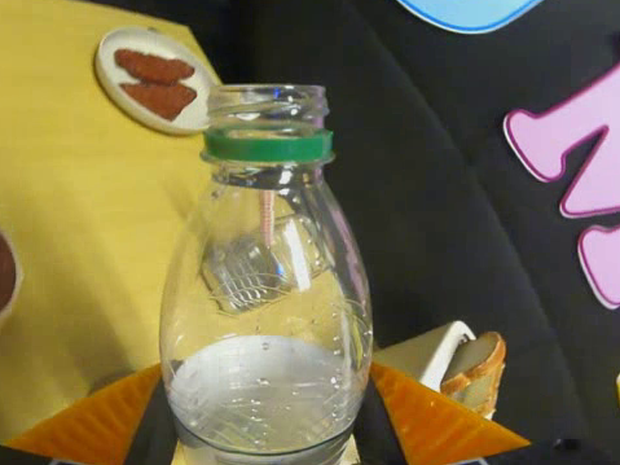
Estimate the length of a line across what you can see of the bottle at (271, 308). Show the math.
Physical size ≈ 5.4 cm
Endpoints: (162, 305), (370, 312)
Size in the image = √((370 - 162)² + (312 - 305)²) = 208 px
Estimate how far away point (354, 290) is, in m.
0.102
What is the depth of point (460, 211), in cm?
55.8
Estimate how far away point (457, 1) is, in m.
0.504
